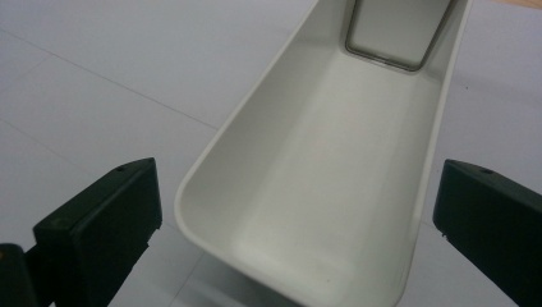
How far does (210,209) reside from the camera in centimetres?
15.6

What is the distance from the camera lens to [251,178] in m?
0.204

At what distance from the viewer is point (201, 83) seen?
0.961 ft

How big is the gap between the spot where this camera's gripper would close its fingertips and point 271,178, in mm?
114

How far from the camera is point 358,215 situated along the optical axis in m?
0.208

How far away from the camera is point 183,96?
285mm

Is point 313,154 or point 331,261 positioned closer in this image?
point 331,261

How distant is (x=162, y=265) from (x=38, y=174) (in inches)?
6.00

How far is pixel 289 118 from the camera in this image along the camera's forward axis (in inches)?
9.29

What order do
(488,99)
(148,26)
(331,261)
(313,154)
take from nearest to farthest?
(331,261) < (313,154) < (488,99) < (148,26)

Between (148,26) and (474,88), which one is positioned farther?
(148,26)

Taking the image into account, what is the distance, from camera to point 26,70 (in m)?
0.324

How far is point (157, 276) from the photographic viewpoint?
197 mm

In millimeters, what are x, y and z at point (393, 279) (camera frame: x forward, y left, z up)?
(103, -46, -47)

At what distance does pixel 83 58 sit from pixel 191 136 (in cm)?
19.2

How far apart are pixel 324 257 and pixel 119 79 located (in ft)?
0.914

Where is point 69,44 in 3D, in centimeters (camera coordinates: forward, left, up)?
(34.4, 25.1, 13.6)

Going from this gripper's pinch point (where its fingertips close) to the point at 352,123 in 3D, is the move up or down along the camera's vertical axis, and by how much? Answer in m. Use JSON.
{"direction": "up", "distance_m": 0.033}

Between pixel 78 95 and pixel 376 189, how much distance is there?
314 mm

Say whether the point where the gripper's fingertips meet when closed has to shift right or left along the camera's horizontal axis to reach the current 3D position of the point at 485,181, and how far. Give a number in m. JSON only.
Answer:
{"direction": "right", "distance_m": 0.049}

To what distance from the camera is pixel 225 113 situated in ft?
0.885

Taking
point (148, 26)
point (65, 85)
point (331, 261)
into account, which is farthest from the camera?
point (148, 26)

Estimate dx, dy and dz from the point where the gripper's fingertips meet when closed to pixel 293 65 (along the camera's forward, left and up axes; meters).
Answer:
(0.081, -0.007, 0.067)

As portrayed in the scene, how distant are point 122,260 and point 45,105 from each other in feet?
1.022

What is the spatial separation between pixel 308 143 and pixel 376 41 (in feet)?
0.426

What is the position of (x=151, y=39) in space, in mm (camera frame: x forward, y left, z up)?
(338, 145, 139)

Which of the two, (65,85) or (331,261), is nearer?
(331,261)
